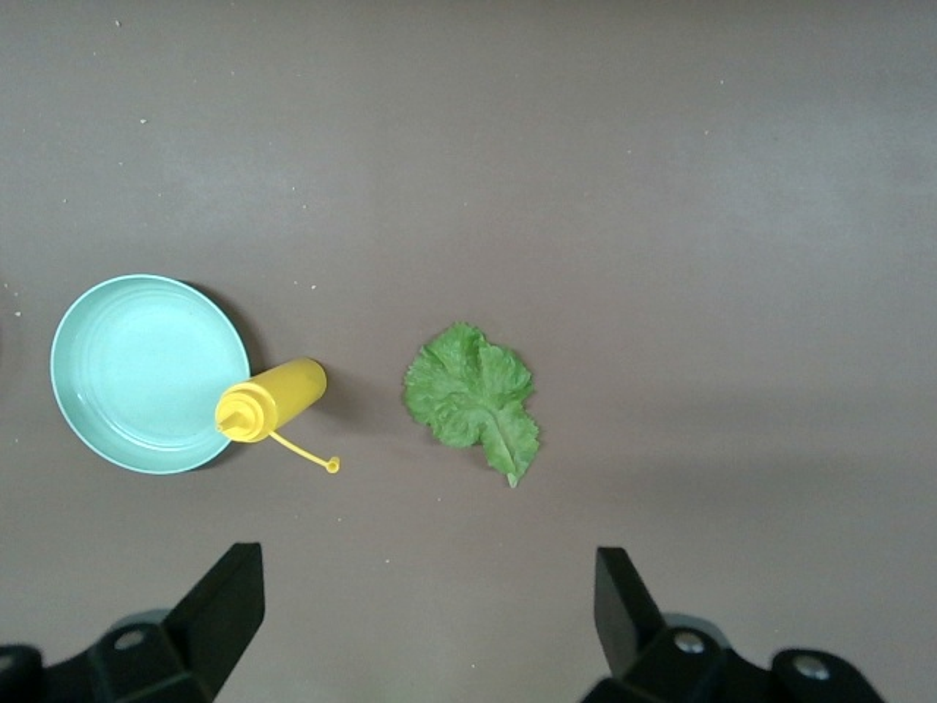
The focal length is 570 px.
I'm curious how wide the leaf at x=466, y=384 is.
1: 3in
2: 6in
2: 6in
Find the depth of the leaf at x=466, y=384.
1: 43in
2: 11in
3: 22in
3: 22in
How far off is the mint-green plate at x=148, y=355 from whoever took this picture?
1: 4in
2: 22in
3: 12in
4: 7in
2: 22in
